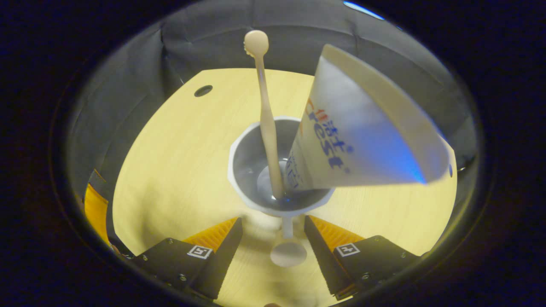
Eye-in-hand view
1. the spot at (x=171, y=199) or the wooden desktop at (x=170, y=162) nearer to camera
The spot at (x=171, y=199), it seems.
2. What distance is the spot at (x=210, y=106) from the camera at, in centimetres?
26.7 centimetres or so.
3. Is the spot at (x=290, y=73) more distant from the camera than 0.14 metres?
Yes
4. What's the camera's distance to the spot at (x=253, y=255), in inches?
It's about 5.8 inches away.
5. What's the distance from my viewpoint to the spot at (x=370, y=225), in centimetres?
The spot at (x=370, y=225) sits about 15.5 centimetres away.
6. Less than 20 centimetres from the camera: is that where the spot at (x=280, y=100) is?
No
